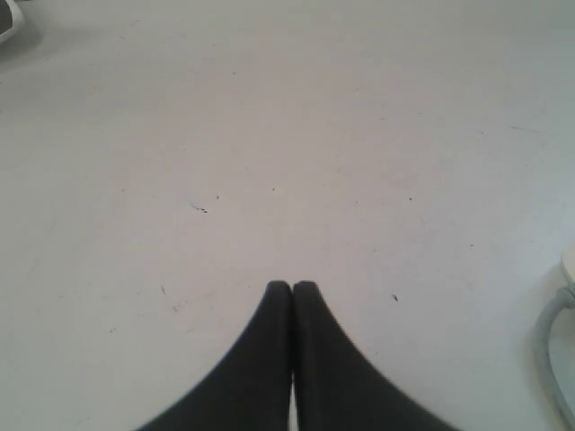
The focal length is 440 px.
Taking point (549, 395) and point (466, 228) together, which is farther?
point (466, 228)

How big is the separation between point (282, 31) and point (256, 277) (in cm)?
32.6

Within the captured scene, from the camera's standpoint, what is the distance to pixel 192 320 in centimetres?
25.2

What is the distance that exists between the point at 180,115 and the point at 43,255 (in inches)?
6.43

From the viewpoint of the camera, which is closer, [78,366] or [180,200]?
[78,366]

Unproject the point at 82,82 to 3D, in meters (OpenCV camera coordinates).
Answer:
(-0.202, -0.112, 0.443)

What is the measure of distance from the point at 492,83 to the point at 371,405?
15.81 inches

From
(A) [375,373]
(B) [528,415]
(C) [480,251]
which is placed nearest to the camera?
(A) [375,373]

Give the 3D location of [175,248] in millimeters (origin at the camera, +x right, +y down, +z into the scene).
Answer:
(-72, 35, 289)

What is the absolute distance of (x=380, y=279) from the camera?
0.263 meters

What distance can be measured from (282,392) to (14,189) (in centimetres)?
34.0

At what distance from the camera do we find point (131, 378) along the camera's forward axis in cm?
23.1

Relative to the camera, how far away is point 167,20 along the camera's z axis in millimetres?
536

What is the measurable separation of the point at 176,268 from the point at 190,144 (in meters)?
0.124

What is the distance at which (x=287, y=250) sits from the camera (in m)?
0.281

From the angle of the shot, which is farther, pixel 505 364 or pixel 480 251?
pixel 480 251

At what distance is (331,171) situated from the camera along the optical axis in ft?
1.084

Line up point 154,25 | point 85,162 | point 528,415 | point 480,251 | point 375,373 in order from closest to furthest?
point 375,373, point 528,415, point 480,251, point 85,162, point 154,25

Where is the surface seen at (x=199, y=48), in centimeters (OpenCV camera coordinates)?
(-9.3, -15.9, 48.1)

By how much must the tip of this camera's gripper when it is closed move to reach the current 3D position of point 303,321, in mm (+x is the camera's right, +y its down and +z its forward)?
(2, -5, -26)

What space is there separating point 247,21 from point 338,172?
27.9cm

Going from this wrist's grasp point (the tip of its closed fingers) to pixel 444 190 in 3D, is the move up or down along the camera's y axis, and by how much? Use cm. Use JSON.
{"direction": "up", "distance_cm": 3.5}

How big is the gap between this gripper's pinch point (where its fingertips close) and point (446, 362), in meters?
0.142

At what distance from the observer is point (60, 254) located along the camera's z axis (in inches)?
11.47

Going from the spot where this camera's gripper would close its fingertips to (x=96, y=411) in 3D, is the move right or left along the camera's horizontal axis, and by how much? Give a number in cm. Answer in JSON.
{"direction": "left", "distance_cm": 9.5}

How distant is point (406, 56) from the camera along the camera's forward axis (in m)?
0.444

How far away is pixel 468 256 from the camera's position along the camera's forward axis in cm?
27.2
